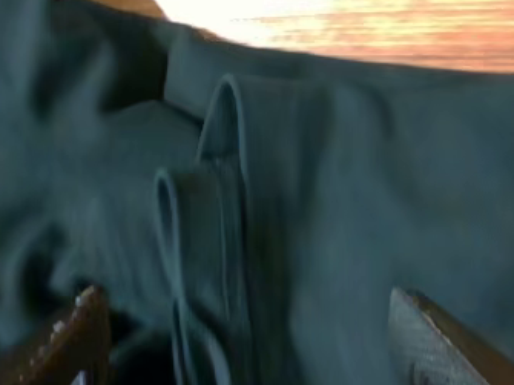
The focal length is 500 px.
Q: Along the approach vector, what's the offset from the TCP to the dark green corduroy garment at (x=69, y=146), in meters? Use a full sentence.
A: The forward offset of the dark green corduroy garment at (x=69, y=146) from the gripper's fingertips along the gripper's axis is 0.088 meters.
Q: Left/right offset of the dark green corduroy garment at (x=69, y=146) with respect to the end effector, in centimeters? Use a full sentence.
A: The left/right displacement of the dark green corduroy garment at (x=69, y=146) relative to the tool tip is 6.9 centimeters to the left.
